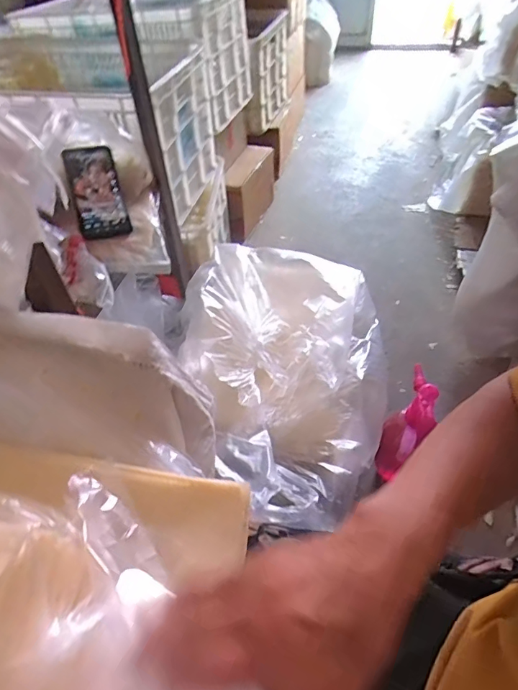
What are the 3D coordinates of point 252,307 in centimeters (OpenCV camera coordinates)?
(-1.4, -7.7, 91.7)

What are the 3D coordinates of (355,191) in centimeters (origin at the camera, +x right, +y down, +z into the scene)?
(38.6, -61.7, 180.3)

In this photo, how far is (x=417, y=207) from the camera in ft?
5.618

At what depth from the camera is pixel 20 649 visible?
255 millimetres

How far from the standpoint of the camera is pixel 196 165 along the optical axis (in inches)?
47.19

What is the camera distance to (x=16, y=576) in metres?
0.263

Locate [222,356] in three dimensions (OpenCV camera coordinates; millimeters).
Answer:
(-62, 20, 763)

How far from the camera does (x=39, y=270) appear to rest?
528mm

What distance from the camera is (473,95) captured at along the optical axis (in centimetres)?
143.0

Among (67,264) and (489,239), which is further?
(489,239)

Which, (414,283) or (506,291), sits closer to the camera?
(506,291)

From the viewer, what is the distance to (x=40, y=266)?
52.9cm

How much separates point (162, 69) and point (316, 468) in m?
1.115

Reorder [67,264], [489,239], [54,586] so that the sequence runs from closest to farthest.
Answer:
[54,586] < [67,264] < [489,239]

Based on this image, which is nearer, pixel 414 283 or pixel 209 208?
pixel 209 208

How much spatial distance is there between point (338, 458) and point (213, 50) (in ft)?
3.703

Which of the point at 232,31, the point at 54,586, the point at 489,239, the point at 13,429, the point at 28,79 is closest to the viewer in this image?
the point at 54,586

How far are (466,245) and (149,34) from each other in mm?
1144

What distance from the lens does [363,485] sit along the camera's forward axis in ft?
3.153

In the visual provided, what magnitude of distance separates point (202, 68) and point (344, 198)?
0.822 metres

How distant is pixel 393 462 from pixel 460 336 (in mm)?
386

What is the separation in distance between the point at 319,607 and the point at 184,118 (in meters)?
1.082

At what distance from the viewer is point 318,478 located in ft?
2.230
